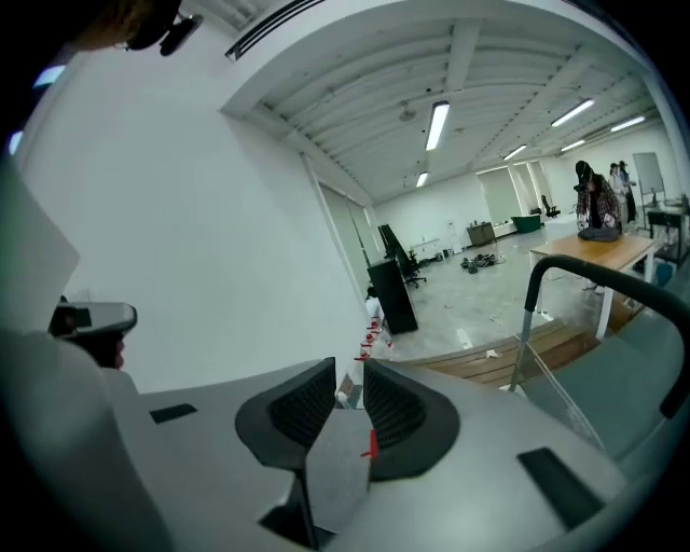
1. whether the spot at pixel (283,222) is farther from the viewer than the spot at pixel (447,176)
no
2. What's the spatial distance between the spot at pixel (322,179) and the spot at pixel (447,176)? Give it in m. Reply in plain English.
The actual distance between the spot at pixel (322,179) and the spot at pixel (447,176) is close to 4.56 m.
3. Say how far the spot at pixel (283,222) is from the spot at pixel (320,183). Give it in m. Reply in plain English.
Between the spot at pixel (283,222) and the spot at pixel (320,183), the distance is 1.61 m.
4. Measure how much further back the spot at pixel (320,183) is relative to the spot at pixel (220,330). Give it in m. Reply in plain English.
Along the optical axis, the spot at pixel (320,183) lies beyond the spot at pixel (220,330) by 1.77 m.
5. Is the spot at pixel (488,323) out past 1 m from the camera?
yes
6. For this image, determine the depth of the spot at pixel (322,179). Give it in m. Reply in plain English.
Relative to the camera, the spot at pixel (322,179) sits at a depth of 2.27 m.
